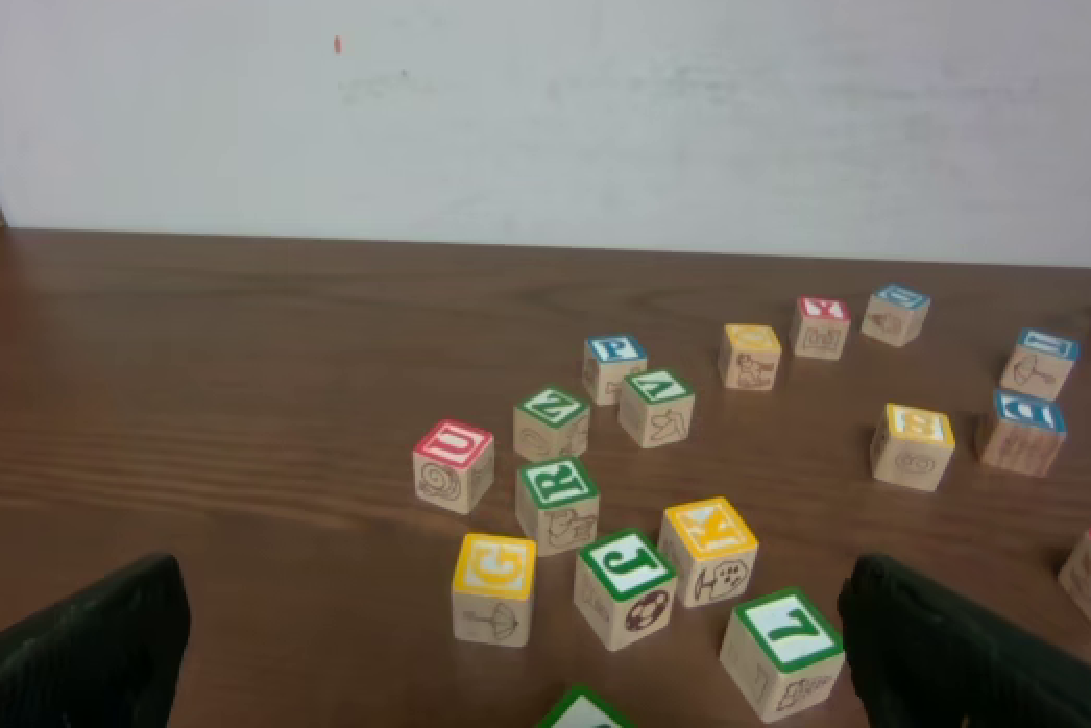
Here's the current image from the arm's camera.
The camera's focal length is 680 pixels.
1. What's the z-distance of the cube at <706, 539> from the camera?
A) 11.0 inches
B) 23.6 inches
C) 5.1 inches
A)
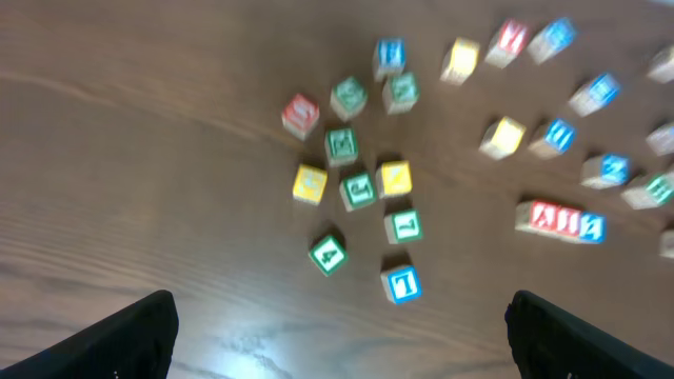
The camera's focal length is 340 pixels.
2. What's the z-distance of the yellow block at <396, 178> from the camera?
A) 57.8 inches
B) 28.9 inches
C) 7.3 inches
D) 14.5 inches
D)
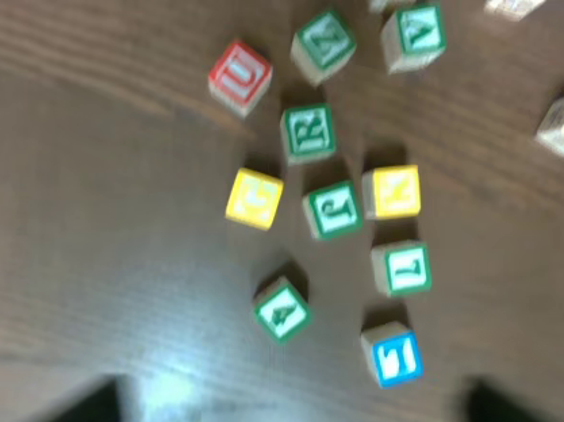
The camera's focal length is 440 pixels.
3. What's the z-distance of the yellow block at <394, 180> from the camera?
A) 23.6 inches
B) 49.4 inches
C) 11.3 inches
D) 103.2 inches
C)
